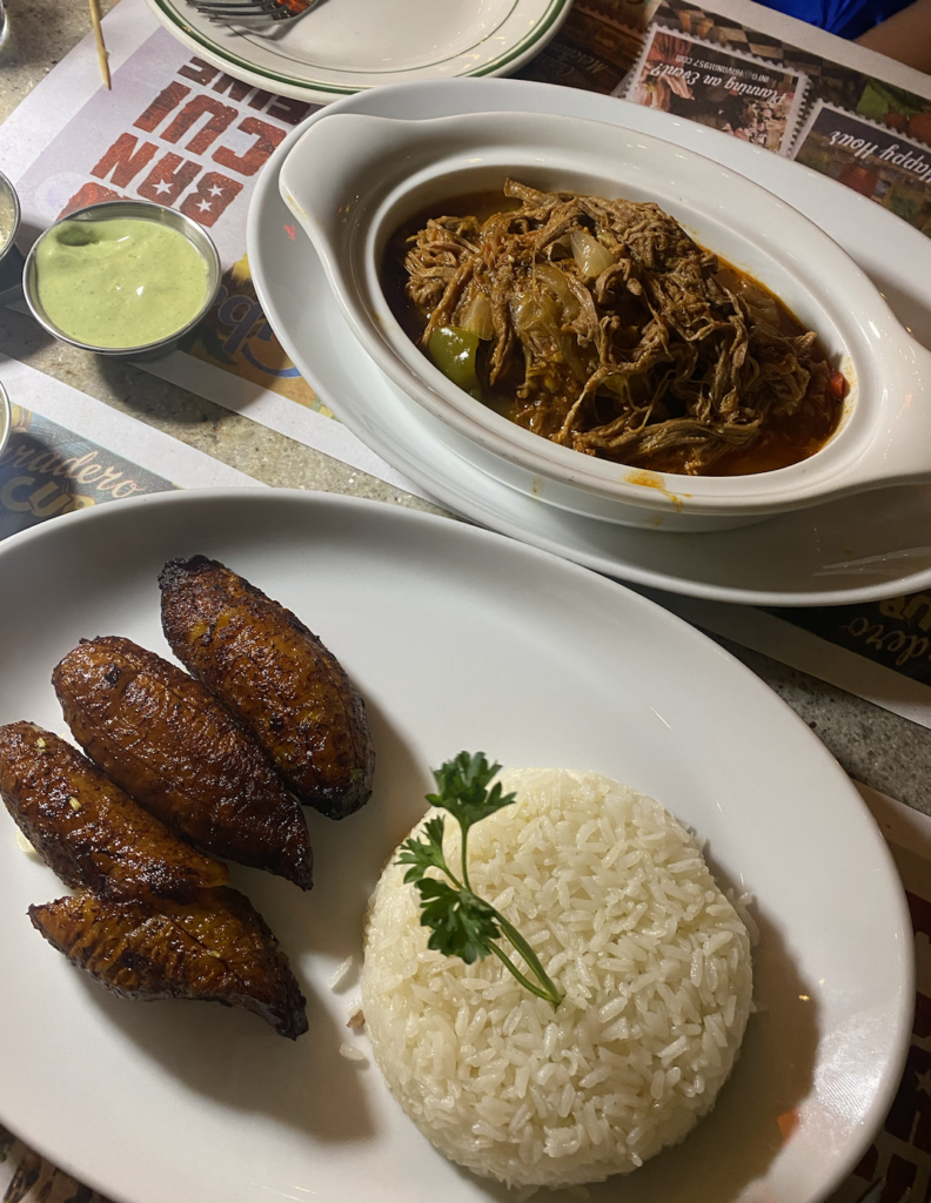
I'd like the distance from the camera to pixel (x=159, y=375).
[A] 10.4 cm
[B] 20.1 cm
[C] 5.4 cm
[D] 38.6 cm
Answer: D
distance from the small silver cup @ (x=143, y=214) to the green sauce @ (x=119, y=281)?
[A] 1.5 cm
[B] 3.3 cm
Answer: B
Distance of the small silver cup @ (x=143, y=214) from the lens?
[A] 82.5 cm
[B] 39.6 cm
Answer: B
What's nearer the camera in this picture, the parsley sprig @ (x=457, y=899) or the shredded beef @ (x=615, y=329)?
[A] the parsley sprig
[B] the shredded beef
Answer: A
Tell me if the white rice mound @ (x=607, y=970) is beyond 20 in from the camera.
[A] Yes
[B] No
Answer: B
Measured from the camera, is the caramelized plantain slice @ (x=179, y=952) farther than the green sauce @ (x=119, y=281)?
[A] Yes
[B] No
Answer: B
